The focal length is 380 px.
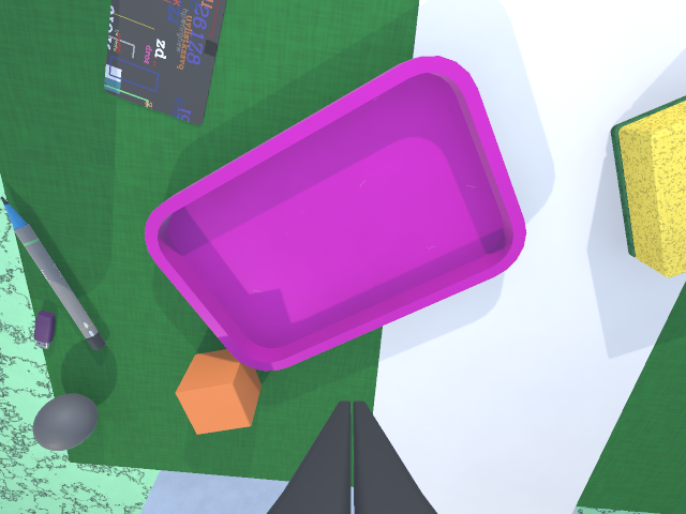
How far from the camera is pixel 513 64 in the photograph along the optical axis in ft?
0.674

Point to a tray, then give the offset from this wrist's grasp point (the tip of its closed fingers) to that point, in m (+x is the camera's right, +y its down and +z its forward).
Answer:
[345, 218], offset (-0.001, -0.065, 0.135)

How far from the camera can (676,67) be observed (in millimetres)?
206

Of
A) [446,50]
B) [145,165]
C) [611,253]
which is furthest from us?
[611,253]

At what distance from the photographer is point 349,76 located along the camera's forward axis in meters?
0.208

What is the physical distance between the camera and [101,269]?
258mm

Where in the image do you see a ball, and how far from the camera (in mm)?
(64, 422), 274 mm

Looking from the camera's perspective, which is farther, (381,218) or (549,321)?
(549,321)

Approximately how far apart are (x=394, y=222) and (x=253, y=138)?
98 millimetres

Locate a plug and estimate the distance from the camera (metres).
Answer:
(44, 329), 0.270 metres

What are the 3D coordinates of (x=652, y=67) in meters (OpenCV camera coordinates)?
(0.166, -0.102, 0.206)

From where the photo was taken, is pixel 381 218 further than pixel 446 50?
Yes

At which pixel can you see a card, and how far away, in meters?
(164,54), 0.203 meters

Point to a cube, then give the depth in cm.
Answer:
(219,392), 25.2 cm

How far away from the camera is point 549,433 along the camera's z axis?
0.325 meters

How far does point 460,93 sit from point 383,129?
1.72 inches

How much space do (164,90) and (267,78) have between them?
0.057 metres

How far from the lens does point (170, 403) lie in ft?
1.015

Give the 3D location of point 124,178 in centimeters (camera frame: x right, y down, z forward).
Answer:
(-13.2, -4.8, 23.2)

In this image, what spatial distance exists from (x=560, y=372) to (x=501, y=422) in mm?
65

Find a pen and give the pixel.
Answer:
(54,277)

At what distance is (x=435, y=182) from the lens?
0.229 metres

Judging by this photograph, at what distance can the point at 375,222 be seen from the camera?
0.787ft
